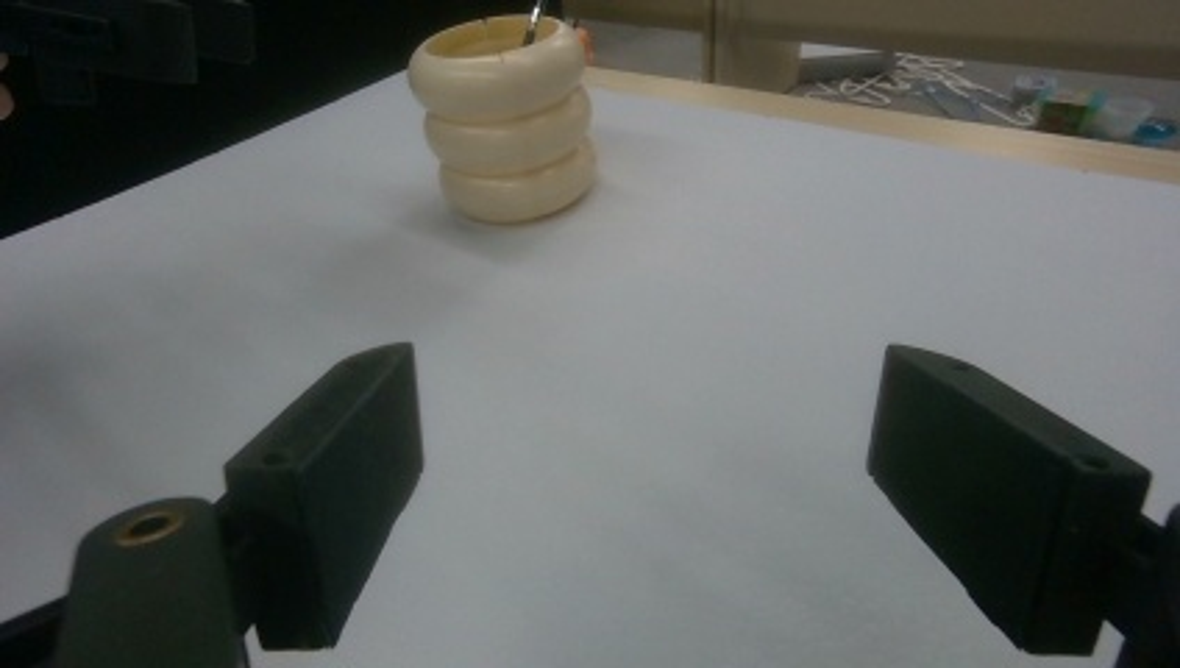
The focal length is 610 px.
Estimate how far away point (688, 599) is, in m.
0.193
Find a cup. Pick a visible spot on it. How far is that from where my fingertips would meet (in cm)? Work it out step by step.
Where the fingertips would meet: pixel (636, 369), depth ~ 11.2 cm
Cup: pixel (496, 90), depth ~ 31.9 cm
Ahead = object depth - fingertip depth = 31.9 - 11.2 = 20.7 cm
Right of the fingertips ~ -5.7 cm
Down from the fingertips ~ -13.5 cm
Straight-line distance = sqrt(ahead**2 + right**2 + down**2) = sqrt(20.7**2 + (-5.7)**2 + (-13.5)**2) = 25.4 cm
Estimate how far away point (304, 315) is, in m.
0.328
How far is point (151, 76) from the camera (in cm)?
19.1
